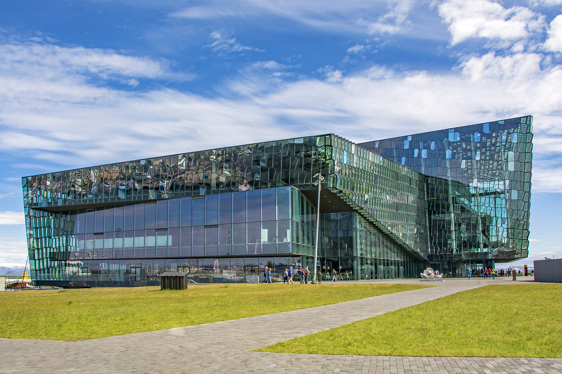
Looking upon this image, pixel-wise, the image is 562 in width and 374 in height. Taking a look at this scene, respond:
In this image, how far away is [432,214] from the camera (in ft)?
243

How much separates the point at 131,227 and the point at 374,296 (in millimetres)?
40720

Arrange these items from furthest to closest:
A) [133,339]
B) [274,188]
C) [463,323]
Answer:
[274,188], [463,323], [133,339]

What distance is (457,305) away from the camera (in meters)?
15.9

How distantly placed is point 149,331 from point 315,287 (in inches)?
831

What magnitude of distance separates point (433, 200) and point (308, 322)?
218 ft

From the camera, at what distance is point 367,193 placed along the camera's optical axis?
53.3 meters

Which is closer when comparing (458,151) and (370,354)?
(370,354)

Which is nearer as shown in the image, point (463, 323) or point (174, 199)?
point (463, 323)

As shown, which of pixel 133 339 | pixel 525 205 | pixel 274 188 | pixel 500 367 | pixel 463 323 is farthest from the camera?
pixel 525 205

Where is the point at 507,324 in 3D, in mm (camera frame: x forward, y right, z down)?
(11250, 5332, 3236)

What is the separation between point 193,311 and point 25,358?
7.71m

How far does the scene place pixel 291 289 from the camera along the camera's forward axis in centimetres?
2912

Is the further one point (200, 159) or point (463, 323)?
point (200, 159)

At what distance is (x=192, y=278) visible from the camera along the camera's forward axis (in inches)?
1945

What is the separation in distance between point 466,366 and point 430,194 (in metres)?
70.6

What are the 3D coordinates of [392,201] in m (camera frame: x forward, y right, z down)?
(61.12, 14.25, 1.82)

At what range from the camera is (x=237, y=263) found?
48.6 m

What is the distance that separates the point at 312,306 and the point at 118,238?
147 feet

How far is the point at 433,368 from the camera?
267 inches

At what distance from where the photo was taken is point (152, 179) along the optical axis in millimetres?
54875

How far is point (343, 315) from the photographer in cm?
1338

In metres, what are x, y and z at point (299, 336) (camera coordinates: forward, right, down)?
(9.57, 0.37, 3.01)
